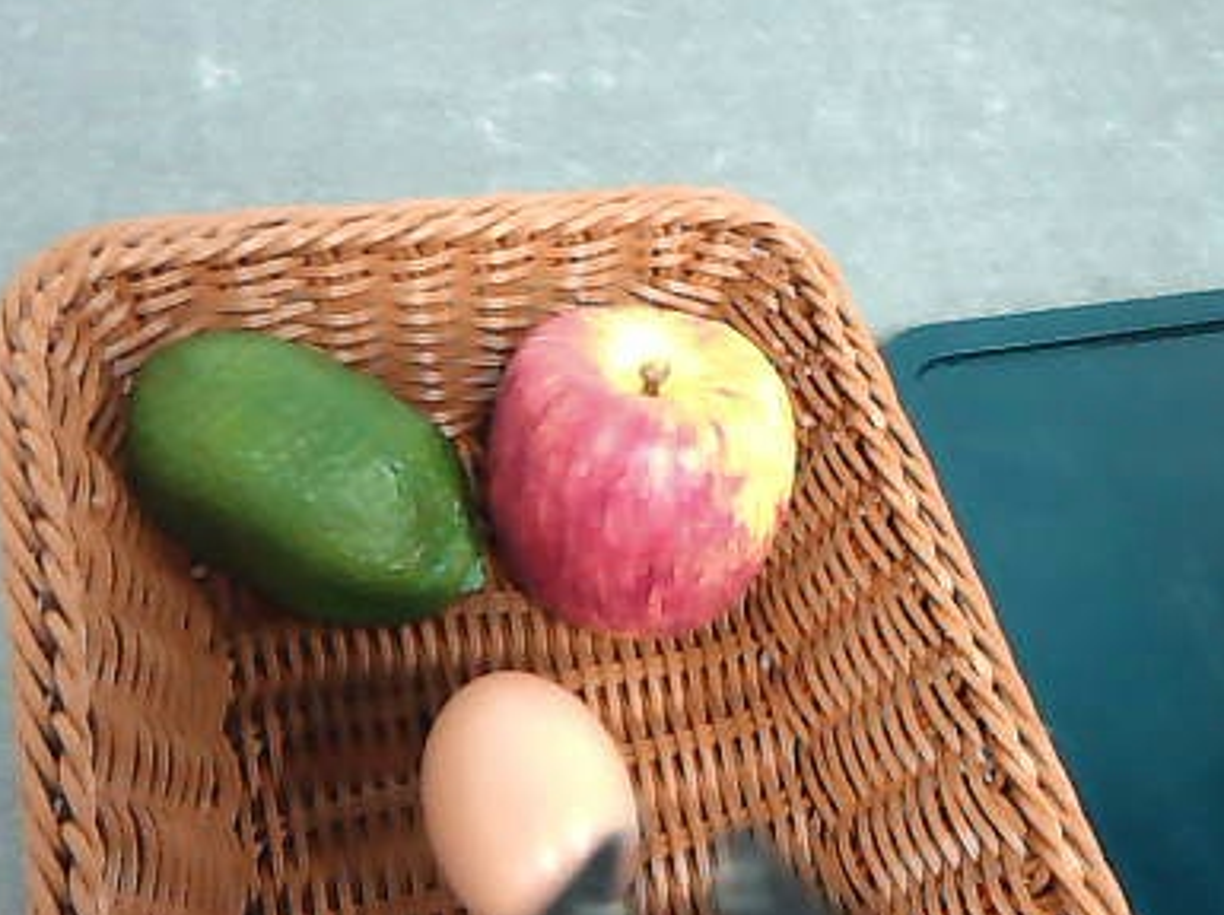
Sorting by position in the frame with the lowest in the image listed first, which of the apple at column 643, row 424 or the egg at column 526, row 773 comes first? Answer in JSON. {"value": "the egg"}
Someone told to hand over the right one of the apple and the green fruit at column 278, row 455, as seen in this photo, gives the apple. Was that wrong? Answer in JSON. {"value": "no"}
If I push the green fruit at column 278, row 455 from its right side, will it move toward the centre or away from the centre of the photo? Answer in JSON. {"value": "away from the centre"}
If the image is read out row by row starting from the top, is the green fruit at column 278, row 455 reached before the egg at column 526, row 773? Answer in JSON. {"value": "yes"}
